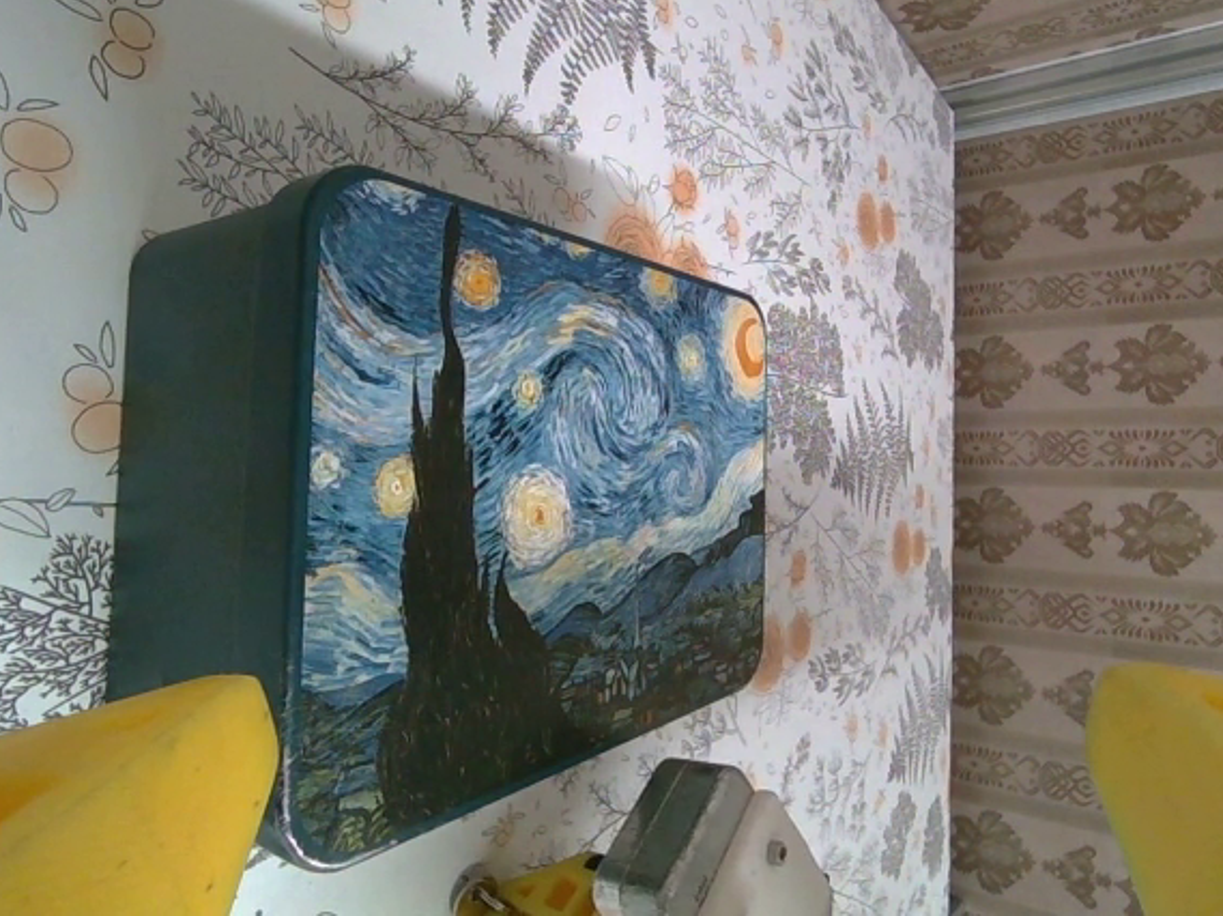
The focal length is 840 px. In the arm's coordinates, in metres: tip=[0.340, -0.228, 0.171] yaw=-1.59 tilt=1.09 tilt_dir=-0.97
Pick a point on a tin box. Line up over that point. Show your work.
Tin box: pixel (527, 508)
Spot straight below the gripper: (238, 634)
Error right in the picture ≈ 0.061 m
Error up in the picture ≈ 0.019 m
Picture right, in the arm's axes = (cos(yaw), sin(yaw)) = (cos(-1.59), sin(-1.59)) = (-0.019, -1.000)
Picture up, in the arm's axes = (-sin(yaw), cos(yaw)) = (1.000, -0.019)
Move = error right · picture right + error up · picture up = 0.061 · (-0.019, -1.000) + 0.019 · (1.000, -0.019) = (0.018, -0.061) m
Goal = tip + move = (0.340, -0.228) + (0.018, -0.061) = (0.358, -0.289) m
Length of the move = √(0.018² + (-0.061)²) = 0.064 m
Lined up to begin with (within 0.02 m)? 0.064 ≥ 0.02, so no
